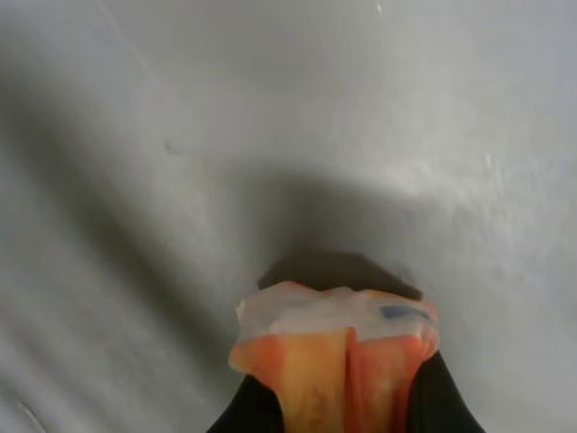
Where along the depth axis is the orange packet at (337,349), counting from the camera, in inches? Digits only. 2.9
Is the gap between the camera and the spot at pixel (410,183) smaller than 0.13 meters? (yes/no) yes
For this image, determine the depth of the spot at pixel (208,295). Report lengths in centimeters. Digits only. 10.2
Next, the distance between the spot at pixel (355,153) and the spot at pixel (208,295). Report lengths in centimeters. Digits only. 5.1
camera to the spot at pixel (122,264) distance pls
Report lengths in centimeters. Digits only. 10.2
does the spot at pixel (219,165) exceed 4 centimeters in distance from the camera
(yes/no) yes
